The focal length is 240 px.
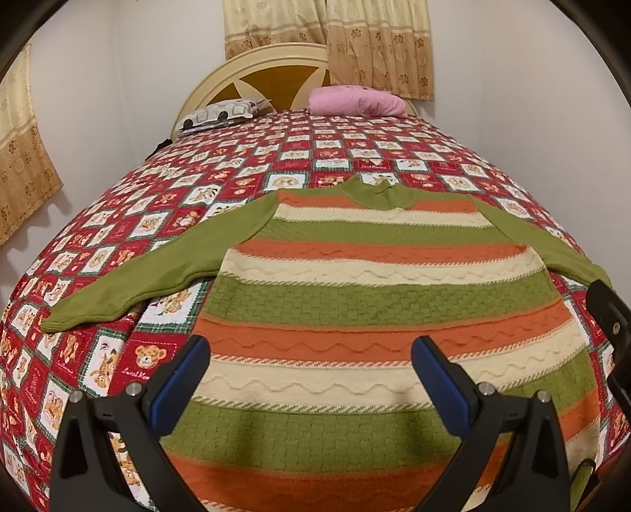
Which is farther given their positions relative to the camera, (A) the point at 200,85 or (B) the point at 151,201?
(A) the point at 200,85

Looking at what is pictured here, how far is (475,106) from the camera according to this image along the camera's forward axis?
1.318 m

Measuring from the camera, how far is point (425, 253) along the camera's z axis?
264 millimetres

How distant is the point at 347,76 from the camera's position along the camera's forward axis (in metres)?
1.270

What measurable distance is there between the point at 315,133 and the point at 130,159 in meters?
1.946

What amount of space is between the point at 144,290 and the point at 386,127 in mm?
1044

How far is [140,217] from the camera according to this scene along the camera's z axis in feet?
1.421

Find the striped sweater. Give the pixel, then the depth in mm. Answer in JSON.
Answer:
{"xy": [355, 299], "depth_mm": 220}

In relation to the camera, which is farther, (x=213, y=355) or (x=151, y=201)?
(x=151, y=201)

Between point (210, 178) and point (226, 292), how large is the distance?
41.8cm

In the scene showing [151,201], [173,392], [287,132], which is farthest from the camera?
[287,132]

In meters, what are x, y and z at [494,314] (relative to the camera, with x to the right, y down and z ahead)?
(0.184, 0.043, 0.186)

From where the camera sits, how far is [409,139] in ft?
2.314

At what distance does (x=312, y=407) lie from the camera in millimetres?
153

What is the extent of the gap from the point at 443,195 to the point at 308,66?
154.9cm

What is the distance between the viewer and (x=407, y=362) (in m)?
0.170

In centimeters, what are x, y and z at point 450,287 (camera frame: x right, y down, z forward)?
(14.4, 1.7, 21.8)

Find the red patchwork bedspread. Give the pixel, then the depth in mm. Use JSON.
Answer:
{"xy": [221, 157], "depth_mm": 684}

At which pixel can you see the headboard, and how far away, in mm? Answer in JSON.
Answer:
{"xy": [221, 86], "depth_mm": 1320}

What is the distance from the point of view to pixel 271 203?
1.229ft
